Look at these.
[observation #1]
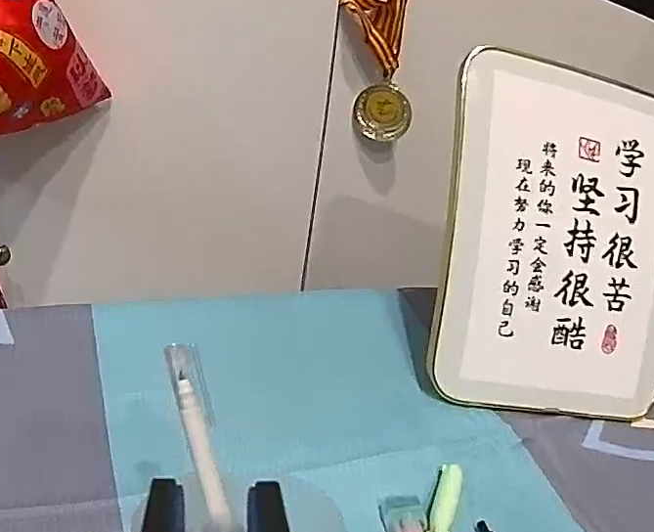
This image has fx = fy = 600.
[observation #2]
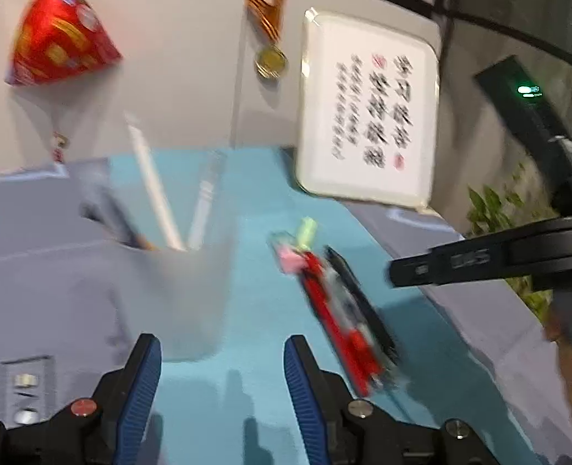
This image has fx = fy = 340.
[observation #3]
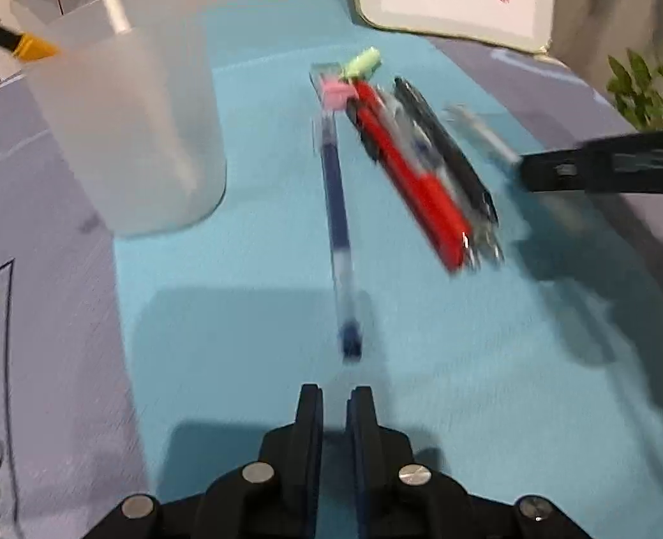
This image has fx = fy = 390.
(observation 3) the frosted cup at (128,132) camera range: 11.8 centimeters
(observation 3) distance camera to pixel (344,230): 16.9 centimeters
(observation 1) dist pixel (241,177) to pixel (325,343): 27.6 centimeters
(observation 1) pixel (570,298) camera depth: 39.6 centimeters
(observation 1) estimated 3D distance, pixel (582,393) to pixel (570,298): 6.9 centimeters
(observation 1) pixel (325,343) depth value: 42.9 centimeters
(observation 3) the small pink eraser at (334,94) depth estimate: 21.7 centimeters
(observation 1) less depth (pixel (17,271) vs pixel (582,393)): pixel (582,393)
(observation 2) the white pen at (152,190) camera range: 18.1 centimeters
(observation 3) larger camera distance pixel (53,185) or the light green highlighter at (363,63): the light green highlighter at (363,63)
